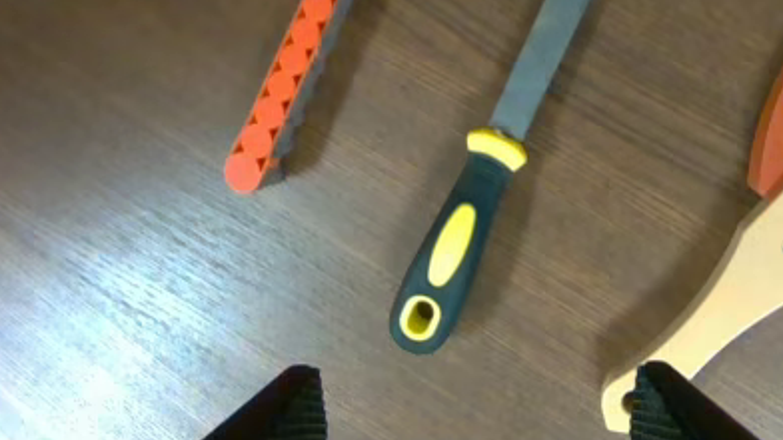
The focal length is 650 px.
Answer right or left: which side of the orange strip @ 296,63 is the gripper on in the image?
right
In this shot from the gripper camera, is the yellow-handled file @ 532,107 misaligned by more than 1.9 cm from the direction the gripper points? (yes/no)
yes
